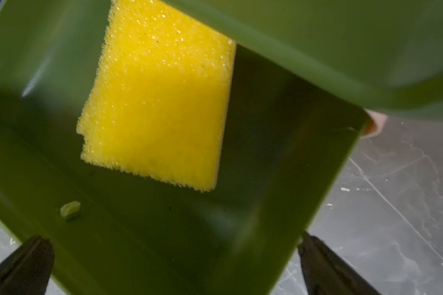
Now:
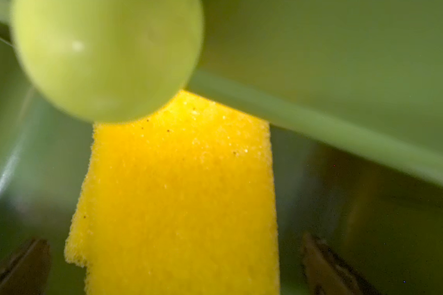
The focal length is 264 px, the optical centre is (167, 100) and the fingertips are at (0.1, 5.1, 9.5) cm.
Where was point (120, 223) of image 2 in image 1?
[115, 100]
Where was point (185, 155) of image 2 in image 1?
[167, 61]
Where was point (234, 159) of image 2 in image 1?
[201, 68]
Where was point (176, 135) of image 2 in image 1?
[162, 46]
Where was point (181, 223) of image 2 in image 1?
[155, 106]
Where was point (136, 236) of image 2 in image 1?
[122, 110]
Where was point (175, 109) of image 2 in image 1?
[165, 27]
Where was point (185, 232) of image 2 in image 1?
[156, 112]
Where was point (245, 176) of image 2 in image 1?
[206, 81]
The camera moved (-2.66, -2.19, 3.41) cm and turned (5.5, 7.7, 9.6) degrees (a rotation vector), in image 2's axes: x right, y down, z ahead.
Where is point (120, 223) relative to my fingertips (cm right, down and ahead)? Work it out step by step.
Match in image 1: (115, 100)
Lens distortion: small, but non-square pixels can throw off triangulation
Estimated depth ≈ 9.6 cm
Right of the camera ≈ -1.7 cm
Down from the camera ≈ 4.2 cm
Offset = (right, down, depth) − fingertips = (-1.7, 4.2, 9.6) − (0.1, 5.1, 9.5) = (-1.8, -0.9, 0.1) cm
Is that point where the fingertips would close? yes
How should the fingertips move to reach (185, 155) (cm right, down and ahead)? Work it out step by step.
Match in image 1: (167, 61)
Lens distortion: small, but non-square pixels can throw off triangulation
Estimated depth ≈ 10.0 cm
Right of the camera = (x − centre x) × depth ÷ focal length = (185 − 167) × 10.0 ÷ 264 = 0.7 cm
Down from the camera = (y − centre y) × depth ÷ focal length = (155 − 100) × 10.0 ÷ 264 = 2.1 cm
Offset = (right, down, depth) − fingertips = (0.7, 2.1, 10.0) − (0.1, 5.1, 9.5) = (0.6, -3.0, 0.5) cm
Is that point where the fingertips would close? no
